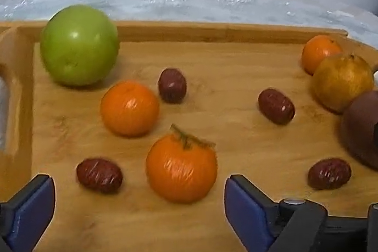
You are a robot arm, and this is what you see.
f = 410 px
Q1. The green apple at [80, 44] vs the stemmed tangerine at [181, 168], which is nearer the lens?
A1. The stemmed tangerine

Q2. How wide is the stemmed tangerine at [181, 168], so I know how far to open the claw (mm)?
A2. About 40 mm

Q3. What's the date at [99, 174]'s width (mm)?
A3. About 26 mm

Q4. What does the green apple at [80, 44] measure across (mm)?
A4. About 57 mm

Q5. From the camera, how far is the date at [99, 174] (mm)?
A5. About 216 mm

